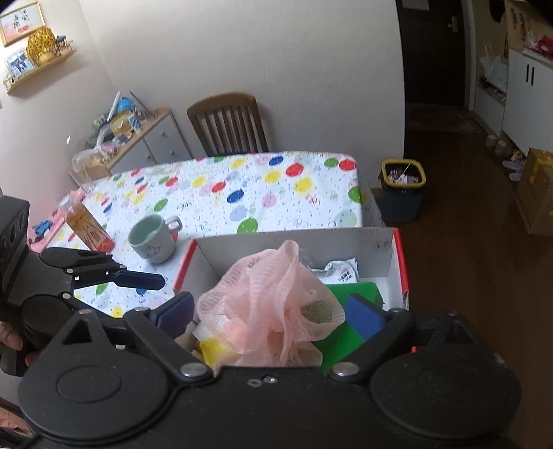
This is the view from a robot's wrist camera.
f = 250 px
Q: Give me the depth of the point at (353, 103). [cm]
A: 110.2
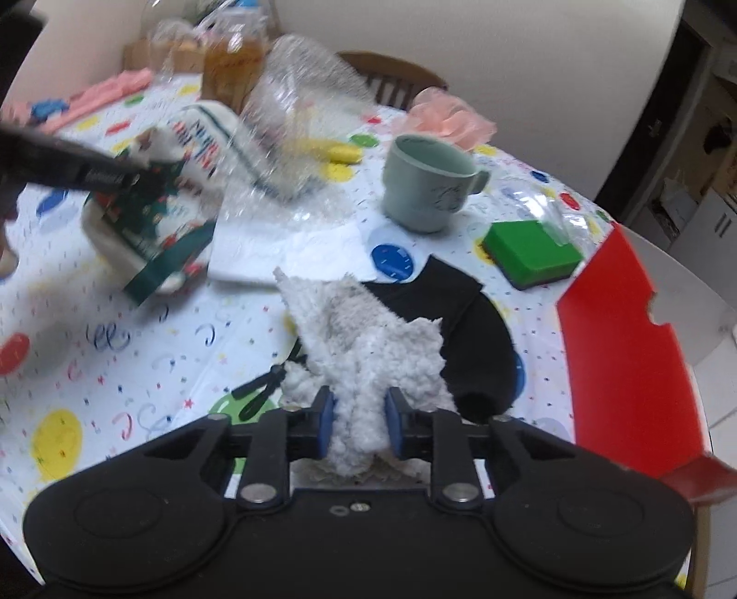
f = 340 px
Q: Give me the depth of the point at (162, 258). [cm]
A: 20.0
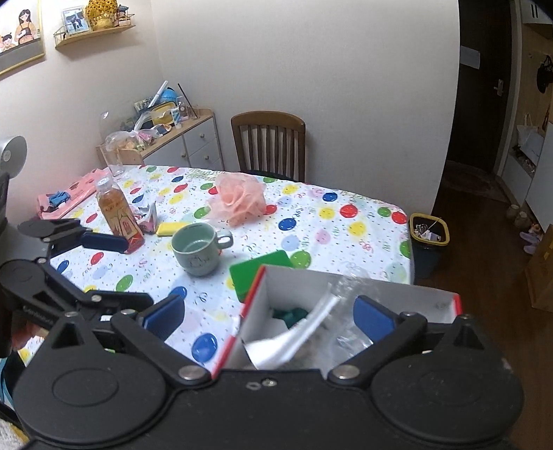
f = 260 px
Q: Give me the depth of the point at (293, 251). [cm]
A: 51.9
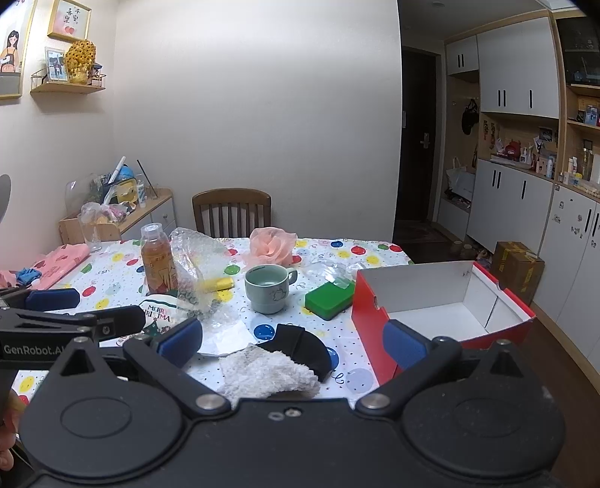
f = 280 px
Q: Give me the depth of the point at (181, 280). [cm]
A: 49.3
